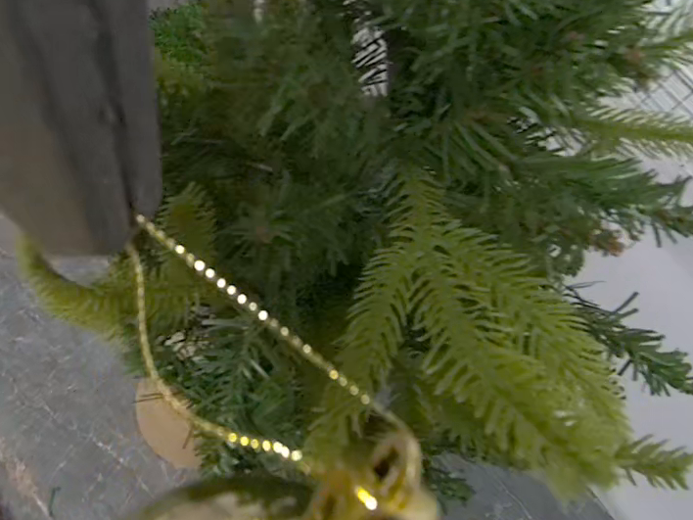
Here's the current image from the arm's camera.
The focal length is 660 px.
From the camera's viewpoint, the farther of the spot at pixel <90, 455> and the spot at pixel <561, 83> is the spot at pixel <90, 455>.
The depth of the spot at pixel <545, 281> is 22.1 cm.
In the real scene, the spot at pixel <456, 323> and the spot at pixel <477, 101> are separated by 7.2 cm, point to point.
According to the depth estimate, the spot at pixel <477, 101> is 23.2 cm from the camera.
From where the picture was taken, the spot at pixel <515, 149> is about 23.6 cm away.
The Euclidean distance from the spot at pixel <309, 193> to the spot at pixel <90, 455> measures 26.6 cm.
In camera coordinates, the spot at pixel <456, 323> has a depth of 21.1 cm.
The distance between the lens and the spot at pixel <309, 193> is 22.9 cm.
